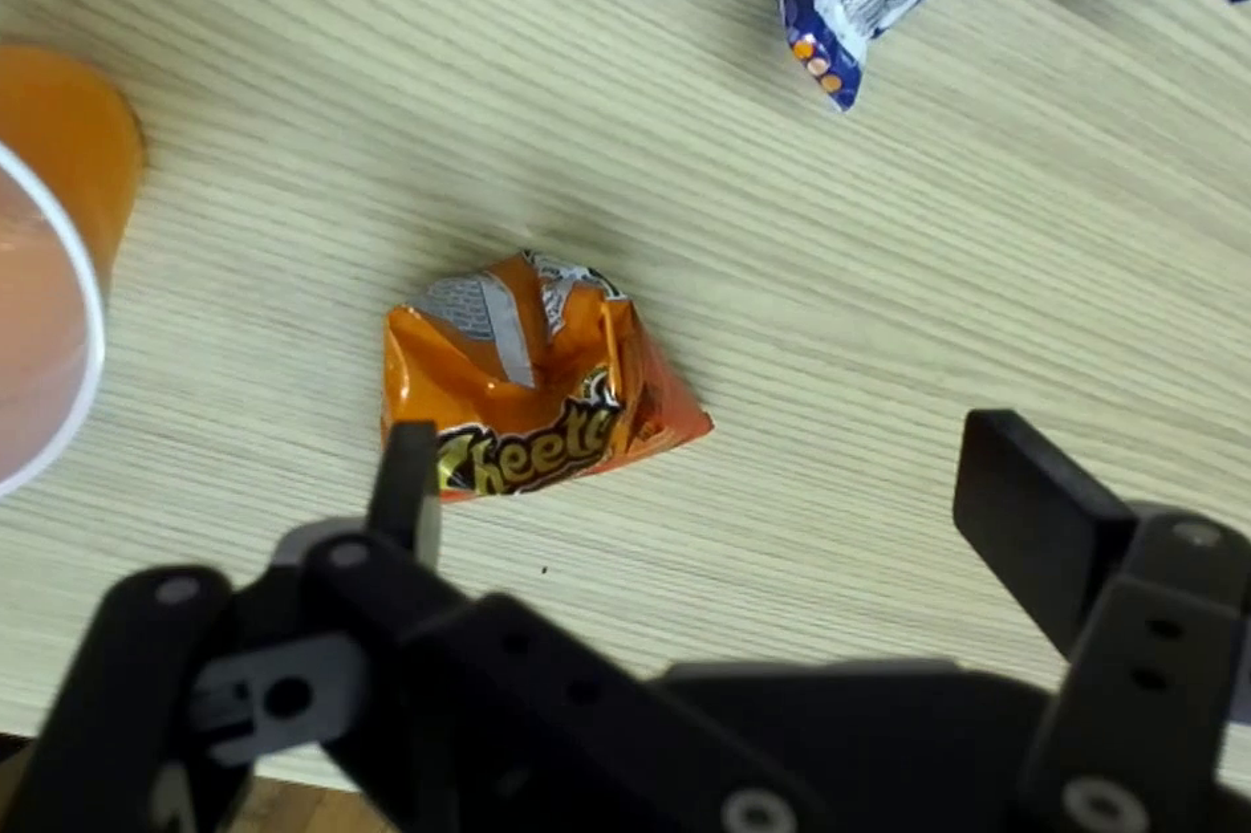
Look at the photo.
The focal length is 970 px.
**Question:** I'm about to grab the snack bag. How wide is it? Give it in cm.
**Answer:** Approx. 7.9 centimeters

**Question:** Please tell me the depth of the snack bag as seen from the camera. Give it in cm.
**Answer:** Approx. 25.9 centimeters

